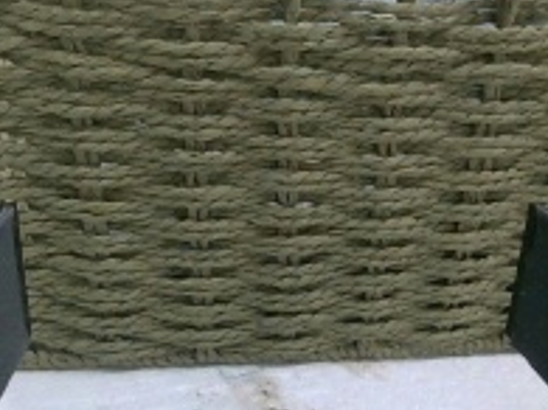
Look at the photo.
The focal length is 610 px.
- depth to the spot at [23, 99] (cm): 14.5
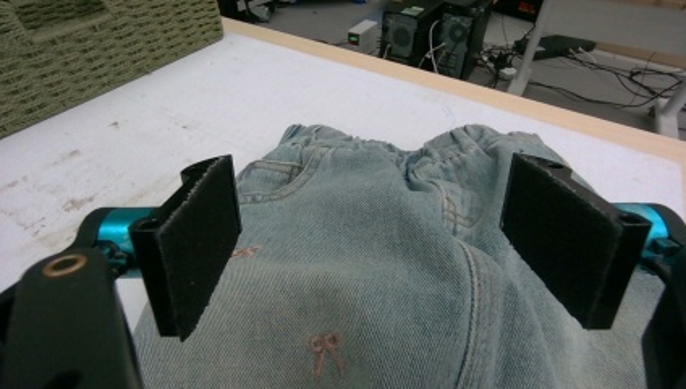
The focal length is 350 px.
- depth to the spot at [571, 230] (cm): 8.2
